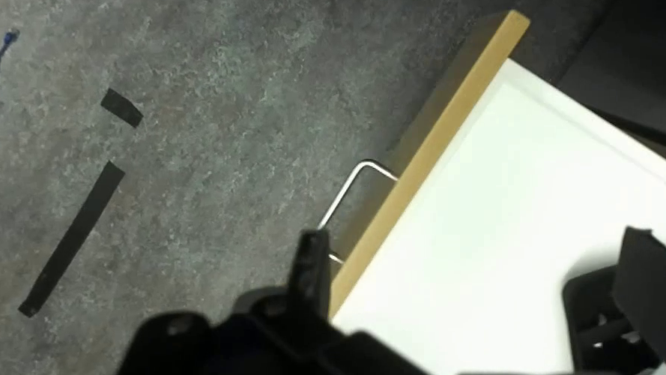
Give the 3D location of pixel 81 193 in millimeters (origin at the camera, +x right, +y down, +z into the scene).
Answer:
(-625, 16, 1412)

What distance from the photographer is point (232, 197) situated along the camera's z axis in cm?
136.7

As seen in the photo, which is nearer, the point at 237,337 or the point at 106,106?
the point at 237,337

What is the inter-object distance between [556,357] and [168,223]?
41.37 inches

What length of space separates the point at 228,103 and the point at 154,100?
17.7cm

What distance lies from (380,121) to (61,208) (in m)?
0.830

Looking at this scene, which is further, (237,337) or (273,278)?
(273,278)

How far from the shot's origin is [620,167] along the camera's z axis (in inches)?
20.64

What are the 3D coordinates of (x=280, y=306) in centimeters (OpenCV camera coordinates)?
(-1.1, 2.5, 11.7)

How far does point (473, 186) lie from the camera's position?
21.50 inches

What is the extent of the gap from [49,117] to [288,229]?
63.6 centimetres

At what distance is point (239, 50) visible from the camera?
4.190 ft

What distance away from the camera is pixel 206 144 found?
1342 mm

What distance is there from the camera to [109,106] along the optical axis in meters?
1.348

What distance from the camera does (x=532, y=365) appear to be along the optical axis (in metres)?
0.592

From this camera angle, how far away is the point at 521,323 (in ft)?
1.904

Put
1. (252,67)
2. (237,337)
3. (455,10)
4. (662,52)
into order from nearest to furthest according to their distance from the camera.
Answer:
1. (237,337)
2. (662,52)
3. (455,10)
4. (252,67)

